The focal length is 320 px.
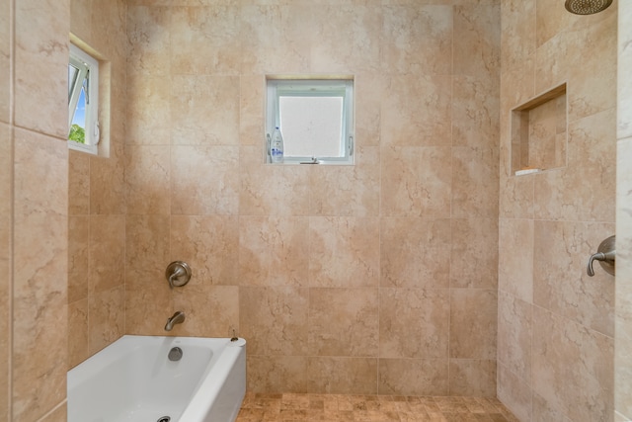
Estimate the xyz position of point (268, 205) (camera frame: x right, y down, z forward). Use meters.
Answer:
(-0.30, -0.04, 2.01)

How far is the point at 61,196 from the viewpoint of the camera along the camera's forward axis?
0.49 meters

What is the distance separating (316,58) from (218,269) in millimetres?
1436

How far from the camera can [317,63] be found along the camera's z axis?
1999mm

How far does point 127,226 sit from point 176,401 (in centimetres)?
109

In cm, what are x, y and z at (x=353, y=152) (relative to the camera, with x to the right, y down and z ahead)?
(24, -38, 211)

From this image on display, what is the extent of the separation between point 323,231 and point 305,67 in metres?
1.02

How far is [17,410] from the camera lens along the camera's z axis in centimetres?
41

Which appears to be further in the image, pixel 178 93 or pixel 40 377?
pixel 178 93

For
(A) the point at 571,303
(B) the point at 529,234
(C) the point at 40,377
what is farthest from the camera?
(B) the point at 529,234

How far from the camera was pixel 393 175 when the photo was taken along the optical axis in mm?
1997

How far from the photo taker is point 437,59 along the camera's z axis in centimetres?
199

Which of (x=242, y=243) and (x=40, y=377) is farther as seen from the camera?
(x=242, y=243)

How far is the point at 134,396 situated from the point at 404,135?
2.22 m

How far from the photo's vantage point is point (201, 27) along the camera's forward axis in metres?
2.01

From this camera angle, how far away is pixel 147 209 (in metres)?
2.04

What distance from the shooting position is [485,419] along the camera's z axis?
177 centimetres

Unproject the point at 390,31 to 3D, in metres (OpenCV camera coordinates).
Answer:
(0.46, -1.10, 1.98)

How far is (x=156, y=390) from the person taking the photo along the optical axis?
191 cm

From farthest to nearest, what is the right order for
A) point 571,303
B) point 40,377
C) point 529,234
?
point 529,234 → point 571,303 → point 40,377

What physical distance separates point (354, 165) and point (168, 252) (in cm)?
128

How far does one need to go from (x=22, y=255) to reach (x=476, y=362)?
225 centimetres

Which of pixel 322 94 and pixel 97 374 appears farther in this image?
pixel 322 94
